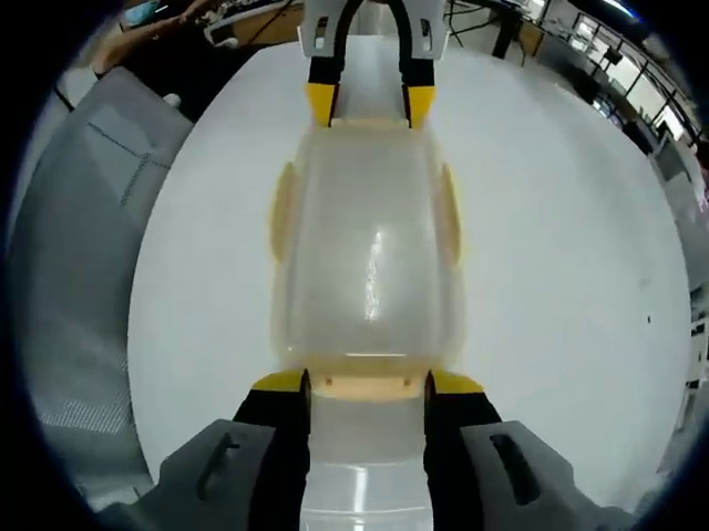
1. How far is the container @ (366, 254) from where the picture was taken?
It's about 0.136 meters away.
2. Guess how far pixel (287, 79) is from the lens.
Maybe 0.209 meters.
3. How much is the distance from pixel (259, 437) to the container @ (366, 254)?
Estimated: 0.108 meters.
